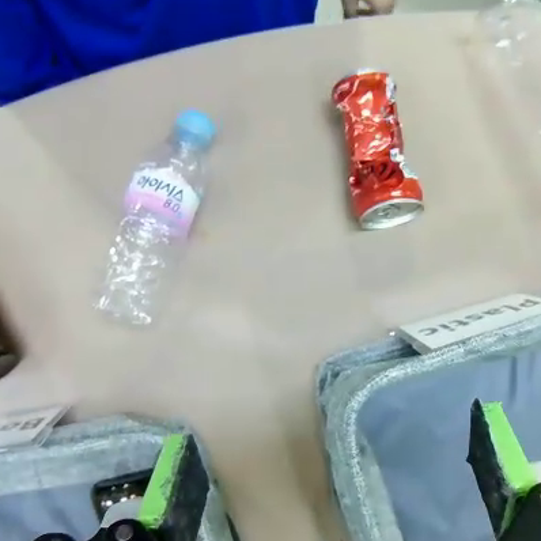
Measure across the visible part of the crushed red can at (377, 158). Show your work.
Real size ≈ 12.7 cm
Edge pixels: (356, 74), (394, 226)
Apparent size = √((394 − 356)² + (226 − 74)²) = 157 px
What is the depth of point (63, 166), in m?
0.384
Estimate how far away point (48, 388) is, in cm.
35.0
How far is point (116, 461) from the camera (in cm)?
33.4
